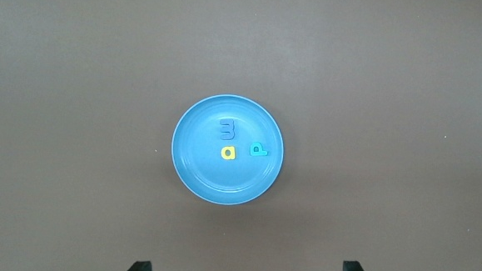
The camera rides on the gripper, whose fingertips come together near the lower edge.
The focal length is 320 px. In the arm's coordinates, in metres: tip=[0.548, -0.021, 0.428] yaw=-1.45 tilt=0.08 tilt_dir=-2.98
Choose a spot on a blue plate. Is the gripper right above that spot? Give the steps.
Blue plate: pixel (226, 140)
Going straight down, the gripper lands at: (262, 140)
Offset right in the picture ≈ -0.065 m
Offset up in the picture ≈ 0.002 m
Picture right, in the arm's axes = (cos(yaw), sin(yaw)) = (cos(-1.45), sin(-1.45)) = (0.121, -0.993)
Picture up, in the arm's axes = (-sin(yaw), cos(yaw)) = (0.993, 0.121)
Move = offset right × picture right + offset up × picture up = -0.065 × (0.121, -0.993) + 0.002 × (0.993, 0.121) = (-0.006, 0.065) m
New position = tip + move = (0.548, -0.021) + (-0.006, 0.065) = (0.542, 0.044) m
Distance to move = √((-0.006)² + 0.065²) = 0.065 m
Lined up (within 0.02 m)? 0.065 ≥ 0.02, so no
